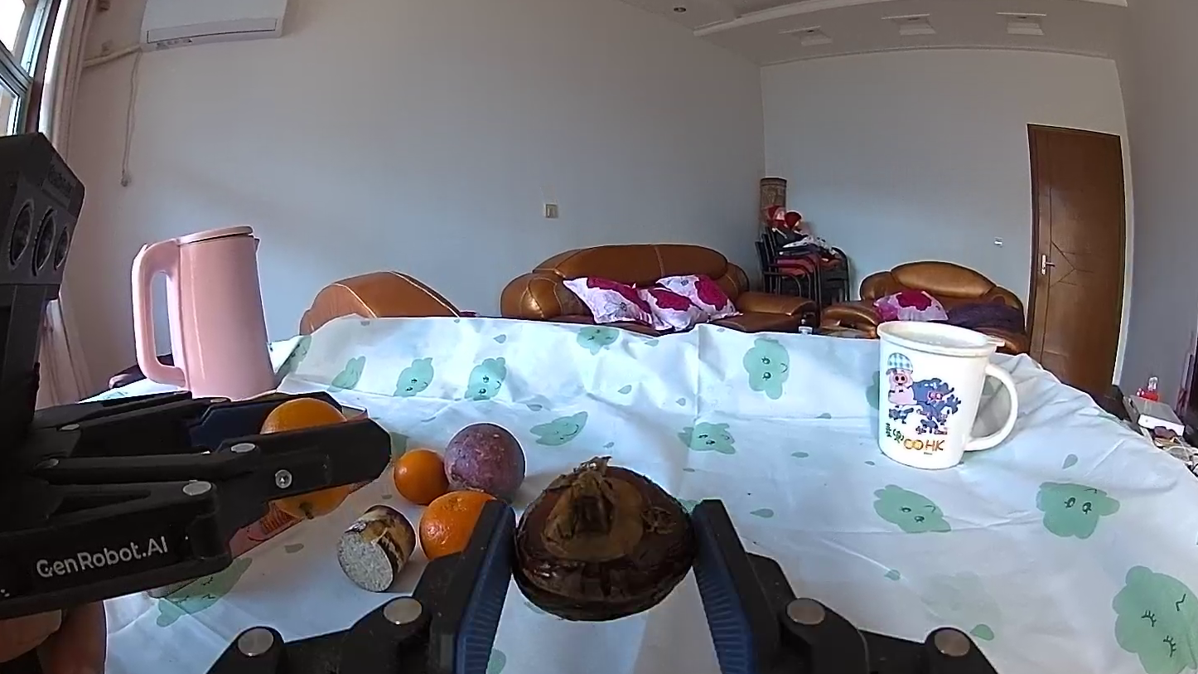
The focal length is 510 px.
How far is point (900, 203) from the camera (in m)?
3.605
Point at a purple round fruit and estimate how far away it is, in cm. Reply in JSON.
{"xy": [485, 460], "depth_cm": 28.5}
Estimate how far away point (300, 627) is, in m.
0.182
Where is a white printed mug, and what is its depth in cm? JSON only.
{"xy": [931, 366], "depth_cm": 30.0}
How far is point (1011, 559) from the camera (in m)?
0.197
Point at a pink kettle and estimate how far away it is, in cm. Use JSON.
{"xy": [213, 292], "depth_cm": 46.0}
